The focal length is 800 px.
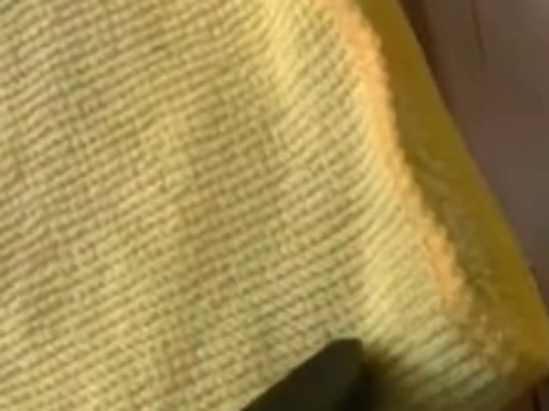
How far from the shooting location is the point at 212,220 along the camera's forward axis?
4.51 inches

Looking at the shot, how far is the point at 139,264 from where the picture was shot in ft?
0.384

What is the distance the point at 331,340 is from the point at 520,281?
2.7 cm

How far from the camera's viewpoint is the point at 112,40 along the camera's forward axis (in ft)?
0.404

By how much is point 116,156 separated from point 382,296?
0.045 m

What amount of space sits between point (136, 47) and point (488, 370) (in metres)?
0.069

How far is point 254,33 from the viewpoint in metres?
0.116

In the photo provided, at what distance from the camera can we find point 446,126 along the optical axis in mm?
101

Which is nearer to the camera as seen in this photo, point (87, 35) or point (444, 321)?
point (444, 321)

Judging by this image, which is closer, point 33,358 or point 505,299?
point 505,299

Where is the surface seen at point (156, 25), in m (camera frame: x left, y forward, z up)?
(0.016, 0.121, 0.026)

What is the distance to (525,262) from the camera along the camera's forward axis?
3.99 inches

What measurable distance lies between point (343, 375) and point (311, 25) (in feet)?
0.156

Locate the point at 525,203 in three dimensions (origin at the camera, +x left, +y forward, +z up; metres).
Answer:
(-0.033, 0.102, 0.000)

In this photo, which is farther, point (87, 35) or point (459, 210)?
point (87, 35)

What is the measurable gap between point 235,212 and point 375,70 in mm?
28

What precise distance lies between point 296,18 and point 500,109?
3.1 cm

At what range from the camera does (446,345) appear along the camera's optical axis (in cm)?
9.4

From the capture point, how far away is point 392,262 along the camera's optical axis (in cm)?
10.1

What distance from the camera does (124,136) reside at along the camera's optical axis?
12.1cm

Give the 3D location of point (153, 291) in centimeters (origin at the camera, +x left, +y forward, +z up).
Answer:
(1.6, 11.6, -1.2)
